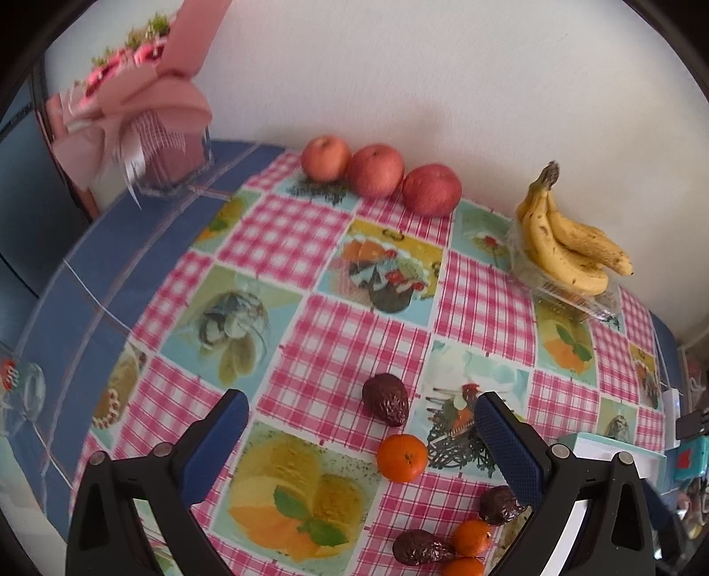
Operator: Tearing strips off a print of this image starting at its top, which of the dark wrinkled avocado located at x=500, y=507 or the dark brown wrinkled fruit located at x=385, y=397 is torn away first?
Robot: The dark brown wrinkled fruit.
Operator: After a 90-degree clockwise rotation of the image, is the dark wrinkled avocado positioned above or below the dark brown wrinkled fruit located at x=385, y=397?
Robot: Below.
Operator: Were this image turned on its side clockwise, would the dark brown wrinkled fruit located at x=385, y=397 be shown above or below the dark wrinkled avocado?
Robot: Above.
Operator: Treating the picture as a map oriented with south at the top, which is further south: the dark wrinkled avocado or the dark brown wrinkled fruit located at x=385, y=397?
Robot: The dark brown wrinkled fruit.
